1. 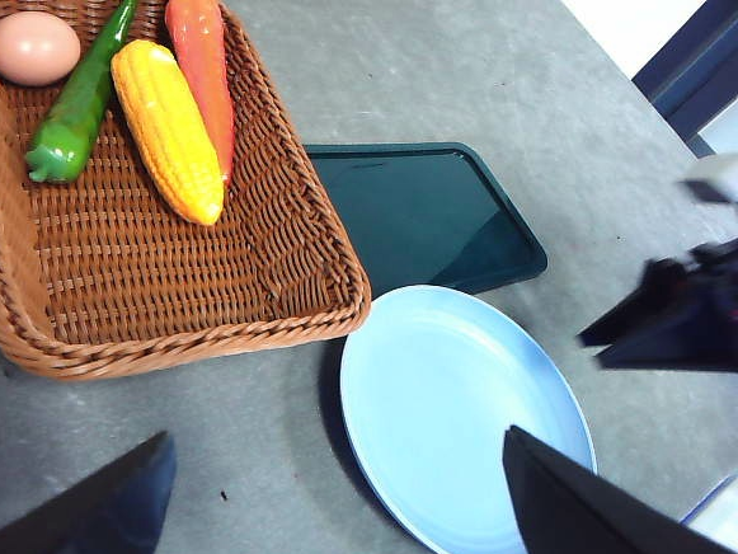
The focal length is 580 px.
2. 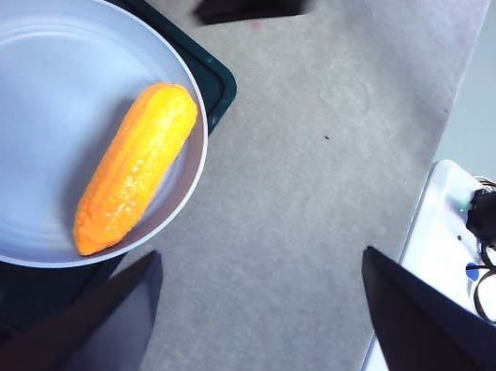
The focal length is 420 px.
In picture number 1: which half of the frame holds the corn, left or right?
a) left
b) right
a
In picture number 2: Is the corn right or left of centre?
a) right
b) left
b
